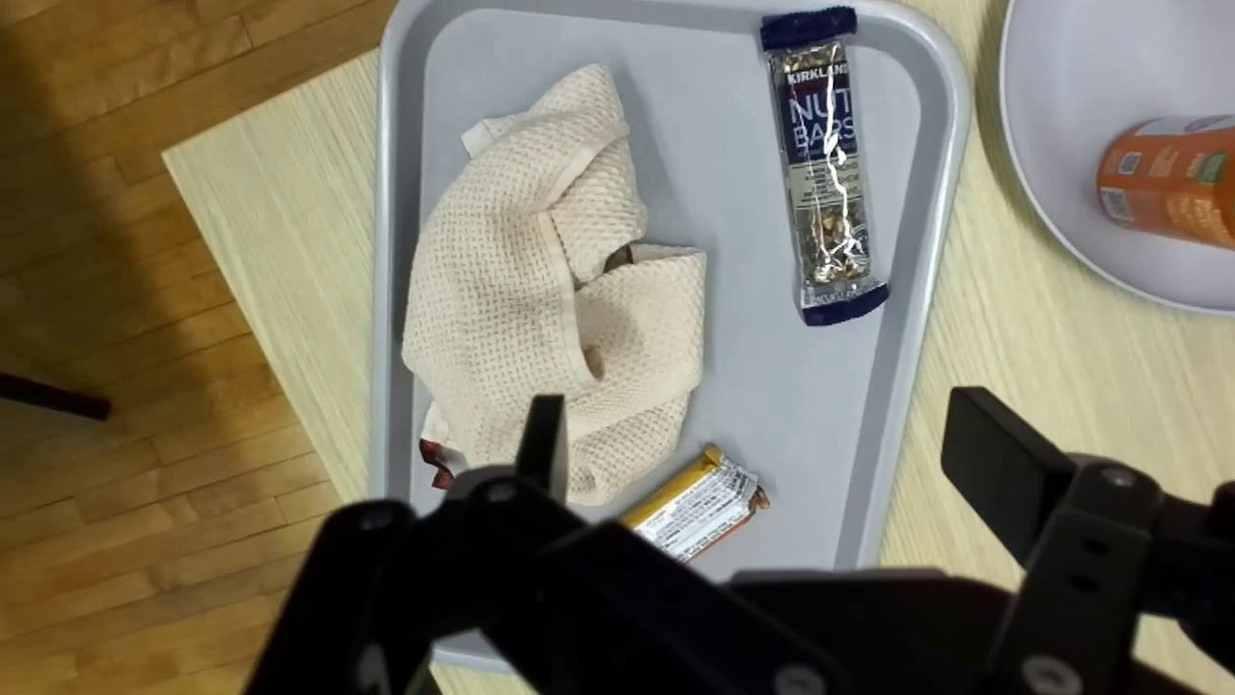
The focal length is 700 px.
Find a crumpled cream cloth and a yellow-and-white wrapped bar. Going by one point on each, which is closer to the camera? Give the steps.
Crumpled cream cloth: at (502, 299), depth ≈ 35.6 cm
Yellow-and-white wrapped bar: at (695, 507), depth ≈ 40.3 cm
Comparison: 35.6 < 40.3
Answer: crumpled cream cloth
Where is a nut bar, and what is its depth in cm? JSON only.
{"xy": [823, 164], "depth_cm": 35.8}
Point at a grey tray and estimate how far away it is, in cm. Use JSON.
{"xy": [743, 367], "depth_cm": 40.6}
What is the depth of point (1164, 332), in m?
0.38
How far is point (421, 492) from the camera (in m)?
0.44
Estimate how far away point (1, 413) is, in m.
1.32
